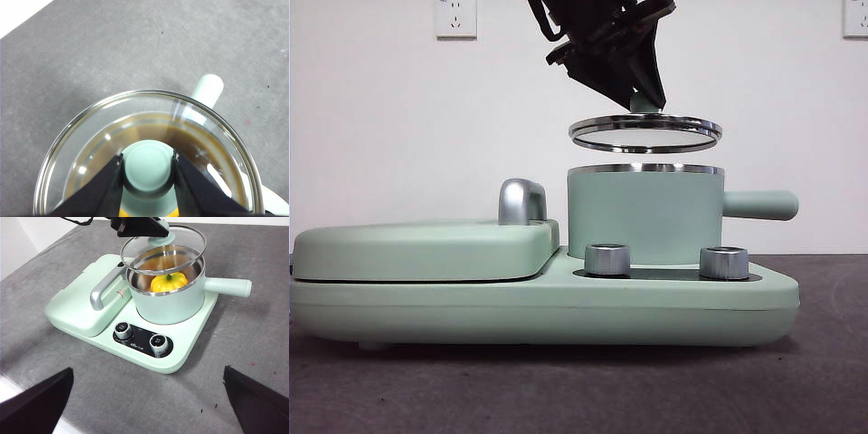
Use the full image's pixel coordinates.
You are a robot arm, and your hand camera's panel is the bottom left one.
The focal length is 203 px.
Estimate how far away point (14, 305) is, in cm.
67.8
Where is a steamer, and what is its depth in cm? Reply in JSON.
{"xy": [167, 307], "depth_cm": 37.9}
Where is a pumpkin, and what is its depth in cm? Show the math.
Position in the image: (168, 282)
Edge pixels: (150, 286), (187, 278)
Size in the image = sqrt((187 - 150)^2 + (286 - 278)^2) = 38 px
Physical size: about 7.9 cm
Distance = focal length * physical size / size in the image = 203 * 7.9 / 38 = 42.2 cm
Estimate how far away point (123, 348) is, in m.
0.401
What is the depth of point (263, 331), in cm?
42.6
